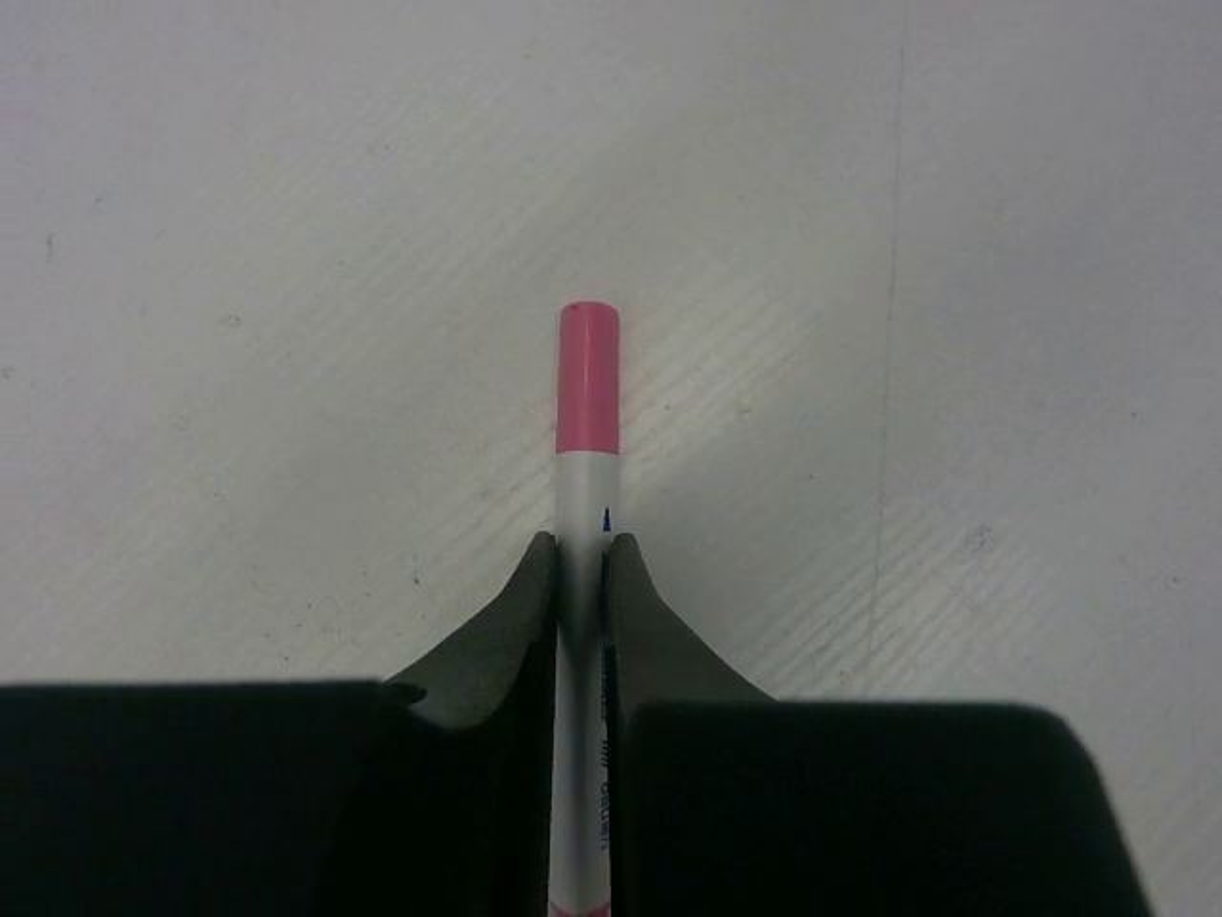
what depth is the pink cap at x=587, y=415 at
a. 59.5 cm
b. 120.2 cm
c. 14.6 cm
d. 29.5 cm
c
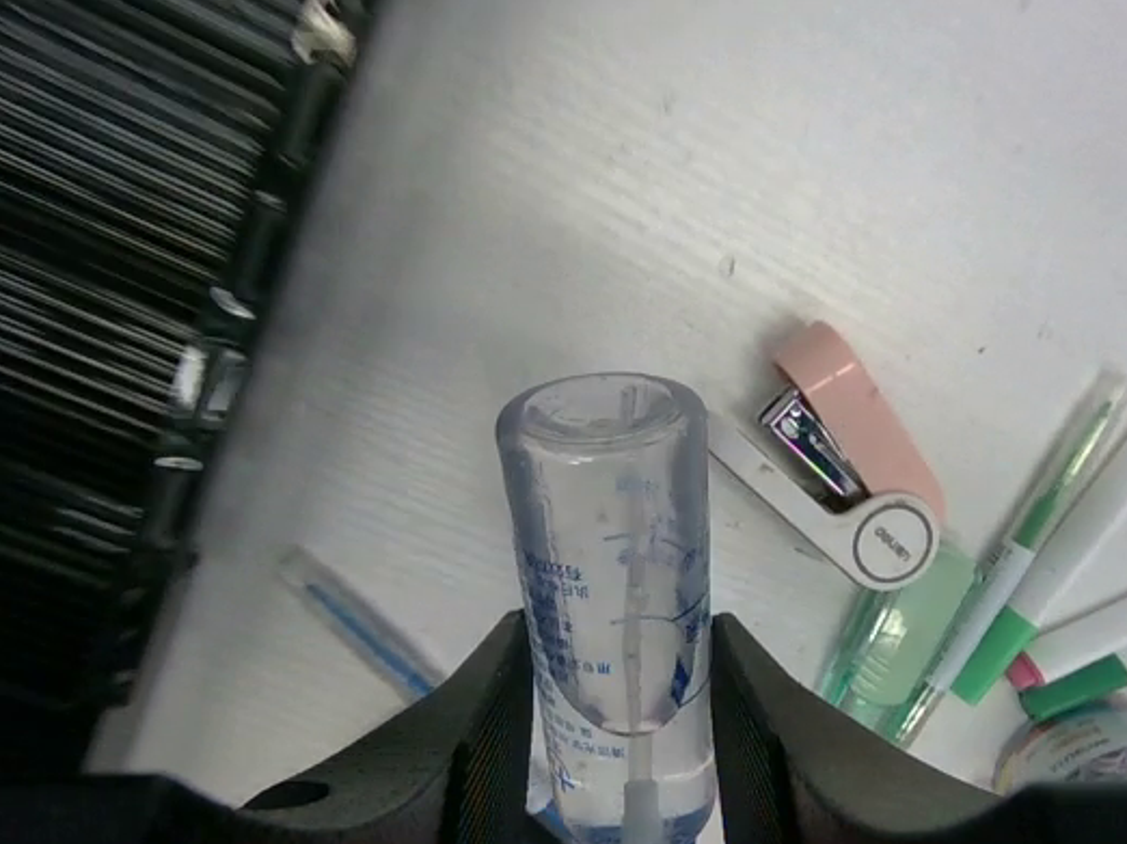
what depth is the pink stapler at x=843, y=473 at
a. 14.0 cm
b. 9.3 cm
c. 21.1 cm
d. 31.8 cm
c
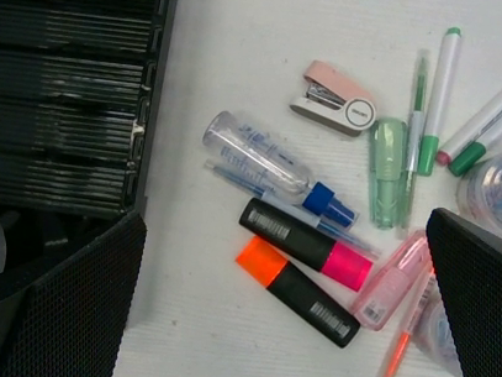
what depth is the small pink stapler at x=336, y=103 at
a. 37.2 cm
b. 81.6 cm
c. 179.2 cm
a
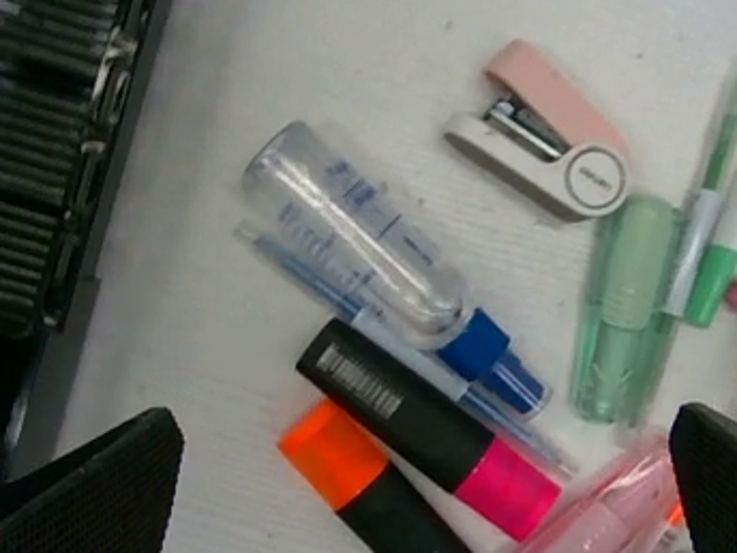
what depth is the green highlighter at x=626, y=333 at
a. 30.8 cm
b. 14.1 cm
a
